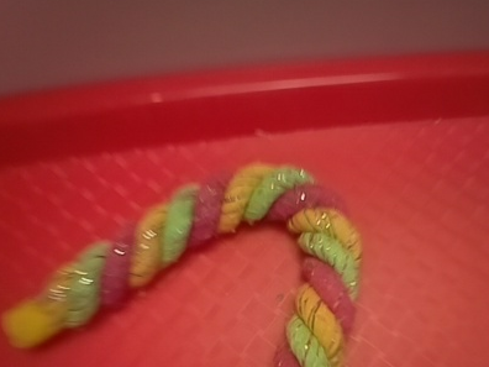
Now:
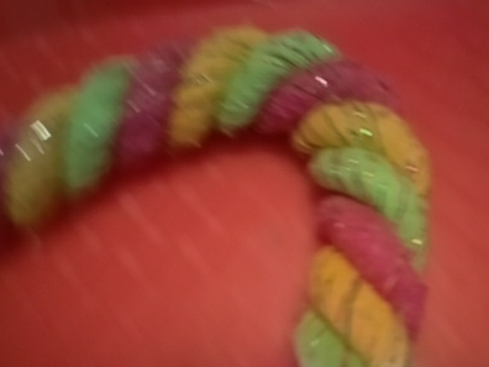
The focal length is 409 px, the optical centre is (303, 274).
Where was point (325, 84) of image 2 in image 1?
[303, 199]
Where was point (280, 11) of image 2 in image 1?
[279, 139]
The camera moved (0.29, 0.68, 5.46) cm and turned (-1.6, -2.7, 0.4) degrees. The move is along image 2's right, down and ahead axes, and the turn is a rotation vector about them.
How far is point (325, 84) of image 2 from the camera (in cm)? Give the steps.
Match in image 1: (303, 199)
Lens distortion: small
With the camera's turn undone = (303, 199) rotated by (1.6, 2.7, -0.4) degrees = (322, 187)
Disparity in y = 187 - 84 = 103 px
Pixels from centre = 187 - 274 = -87 px
Depth = (focal length * move down - pixels from centre * move ahead) / disparity = (409 * 0.68 - (-87) * 5.46) / 103 = (278.12 - (-475.02)) / 103 = 753.14 / 103 = 7.3 cm
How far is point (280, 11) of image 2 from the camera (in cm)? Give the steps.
Match in image 1: (279, 139)
Lens distortion: too large to triangulate
Estimated depth ≈ 8.8 cm
